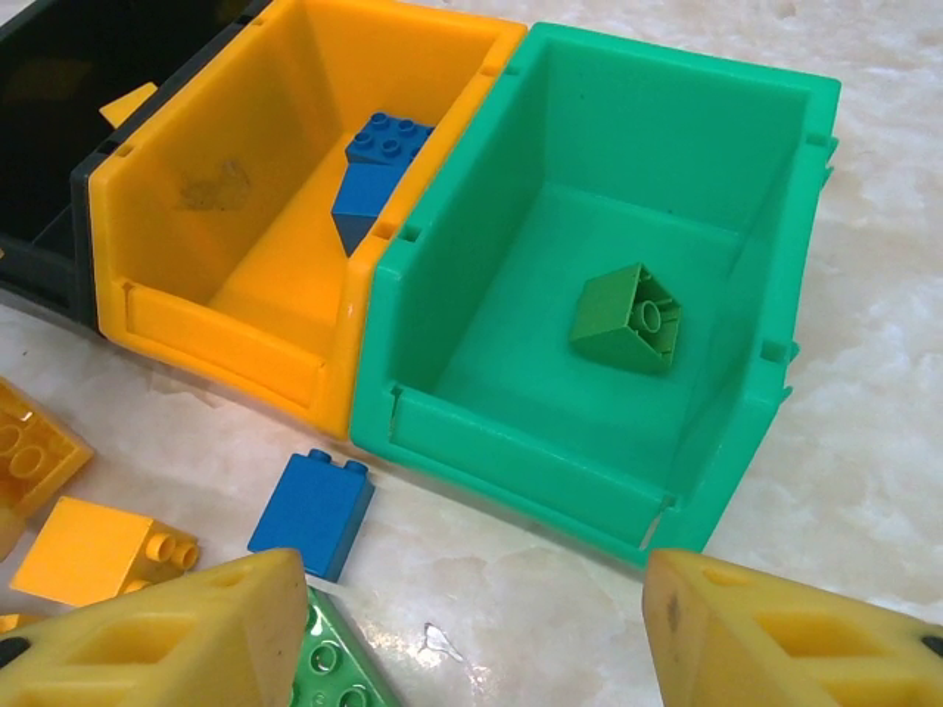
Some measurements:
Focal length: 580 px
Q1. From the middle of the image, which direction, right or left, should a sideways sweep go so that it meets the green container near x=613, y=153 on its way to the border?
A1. Right.

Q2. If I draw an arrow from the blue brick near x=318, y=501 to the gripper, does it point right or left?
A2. Right.

